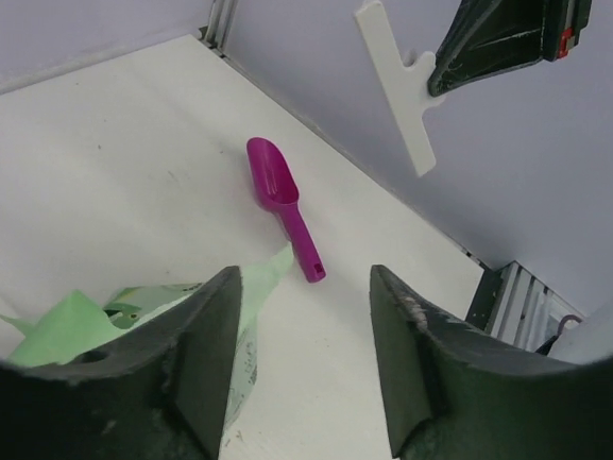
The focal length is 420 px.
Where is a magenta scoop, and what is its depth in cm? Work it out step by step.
Location: (274, 183)
Edges: (254, 138), (315, 281)
Span in pixels = √((315 − 254)² + (281 − 138)²) = 155 px
True span ≈ 22.4 cm
Depth = focal length × true span ÷ span in pixels = 420 × 22.4 ÷ 155 = 60.7 cm
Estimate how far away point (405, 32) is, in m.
0.65
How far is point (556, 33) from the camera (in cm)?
27.5
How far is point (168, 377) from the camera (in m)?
0.07
